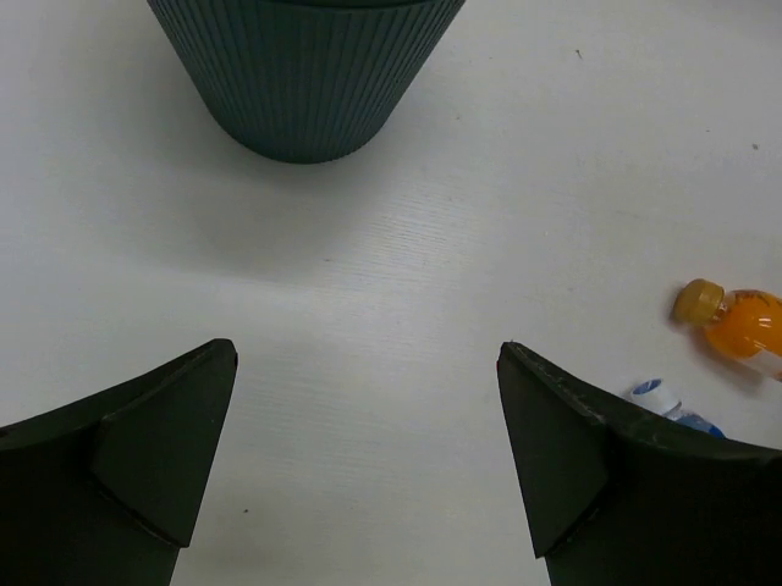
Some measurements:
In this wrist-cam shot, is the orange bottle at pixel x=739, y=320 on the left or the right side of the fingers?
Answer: Right.
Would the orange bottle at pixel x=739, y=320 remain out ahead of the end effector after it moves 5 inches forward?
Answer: Yep.
